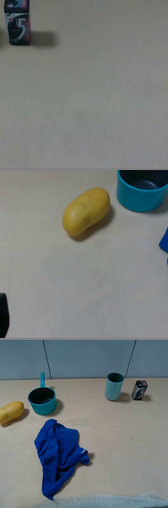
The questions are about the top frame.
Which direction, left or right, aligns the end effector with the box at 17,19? left
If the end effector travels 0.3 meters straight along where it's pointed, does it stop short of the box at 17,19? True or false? true
